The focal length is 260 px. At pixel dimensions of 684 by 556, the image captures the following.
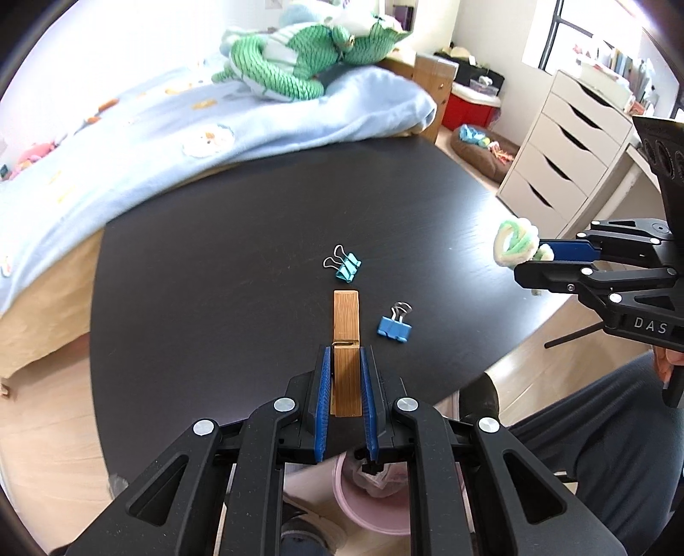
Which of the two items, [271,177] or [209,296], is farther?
[271,177]

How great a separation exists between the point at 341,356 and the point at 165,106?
0.868 metres

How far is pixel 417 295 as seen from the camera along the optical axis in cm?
24.7

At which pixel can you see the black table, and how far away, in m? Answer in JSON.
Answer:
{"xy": [214, 257], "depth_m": 0.256}

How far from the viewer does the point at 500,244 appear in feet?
0.465

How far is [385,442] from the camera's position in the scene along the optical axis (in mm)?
67

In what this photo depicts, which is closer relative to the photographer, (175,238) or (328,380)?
(328,380)

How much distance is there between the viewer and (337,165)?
1.156ft

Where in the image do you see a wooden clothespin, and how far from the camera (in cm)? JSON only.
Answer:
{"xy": [346, 329], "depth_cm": 12.2}

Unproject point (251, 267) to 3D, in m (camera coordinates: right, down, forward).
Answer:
(-0.094, -0.022, 0.252)

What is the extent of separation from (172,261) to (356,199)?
232 mm

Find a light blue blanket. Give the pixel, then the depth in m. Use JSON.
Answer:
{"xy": [171, 141], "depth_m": 0.314}

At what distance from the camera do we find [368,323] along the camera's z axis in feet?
0.754

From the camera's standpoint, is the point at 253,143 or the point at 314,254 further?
the point at 253,143

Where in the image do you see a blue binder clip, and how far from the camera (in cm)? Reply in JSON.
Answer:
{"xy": [394, 327], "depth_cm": 22.0}

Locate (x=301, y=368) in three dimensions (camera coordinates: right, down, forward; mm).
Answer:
(-35, 63, 205)

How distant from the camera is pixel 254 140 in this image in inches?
13.13

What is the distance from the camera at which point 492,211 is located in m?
0.329

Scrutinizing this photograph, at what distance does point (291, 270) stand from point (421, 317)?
13.1 cm

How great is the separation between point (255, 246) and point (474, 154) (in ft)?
4.038

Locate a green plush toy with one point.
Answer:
(299, 60)

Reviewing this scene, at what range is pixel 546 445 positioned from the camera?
0.779ft
